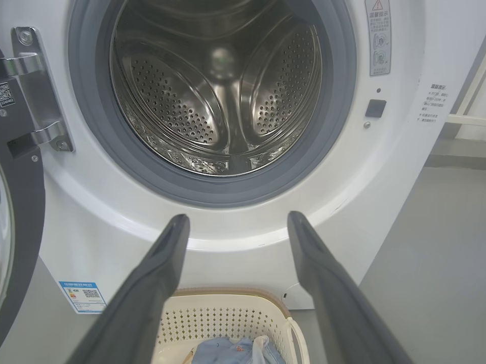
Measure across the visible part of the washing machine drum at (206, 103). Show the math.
Physical size ≈ 31.7 cm
Edge pixels: (79, 103), (351, 103)
Apparent size = 351 - 79 = 272 px
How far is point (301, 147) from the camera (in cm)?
34.4
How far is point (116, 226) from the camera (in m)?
0.358
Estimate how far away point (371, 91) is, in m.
0.297
